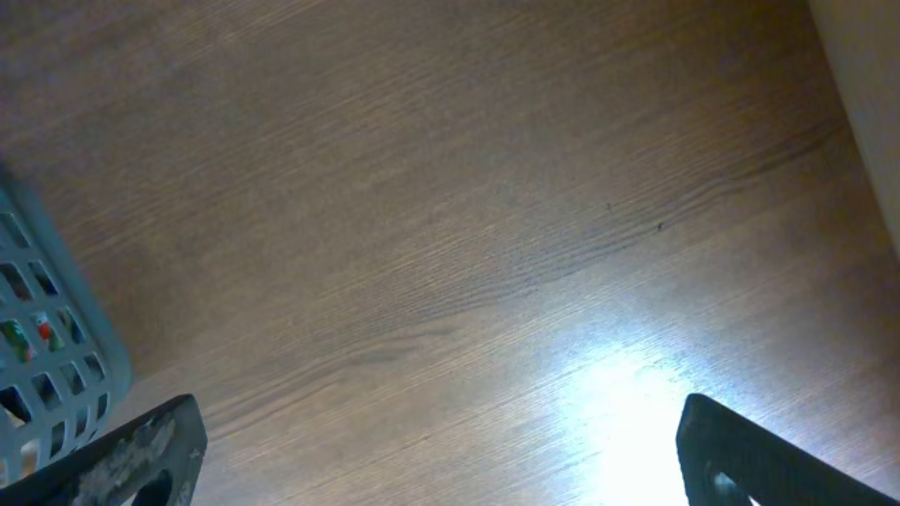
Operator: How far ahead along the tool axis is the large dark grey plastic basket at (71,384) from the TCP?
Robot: Approximately 153 millimetres.
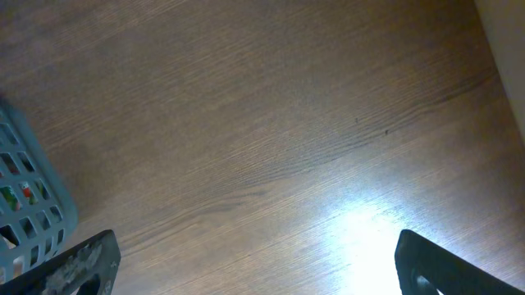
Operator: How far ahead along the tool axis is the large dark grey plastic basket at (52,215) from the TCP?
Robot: Approximately 170 millimetres.
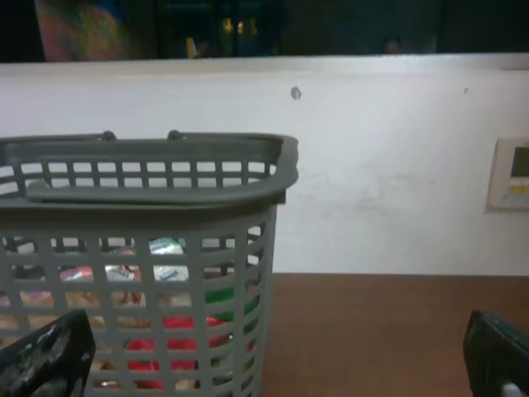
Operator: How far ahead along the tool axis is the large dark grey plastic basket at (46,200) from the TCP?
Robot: Approximately 136 millimetres.
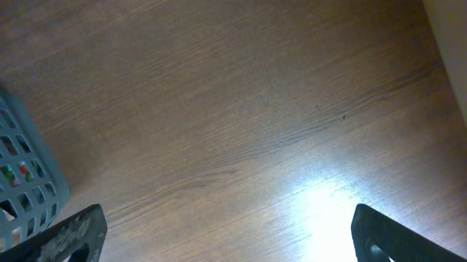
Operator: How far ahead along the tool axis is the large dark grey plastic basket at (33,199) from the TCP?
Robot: Approximately 143 millimetres.
